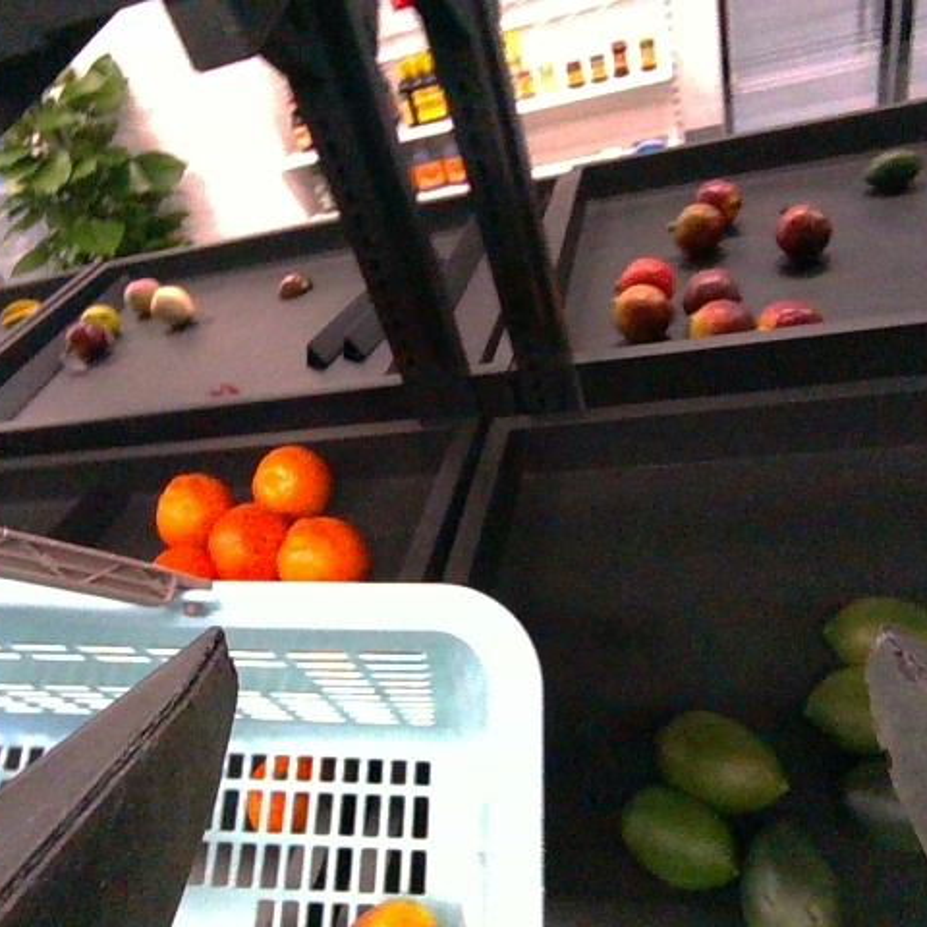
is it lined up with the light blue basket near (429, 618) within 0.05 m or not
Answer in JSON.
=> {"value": false}
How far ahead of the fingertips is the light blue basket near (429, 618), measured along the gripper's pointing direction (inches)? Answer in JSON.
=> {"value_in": 5.5}
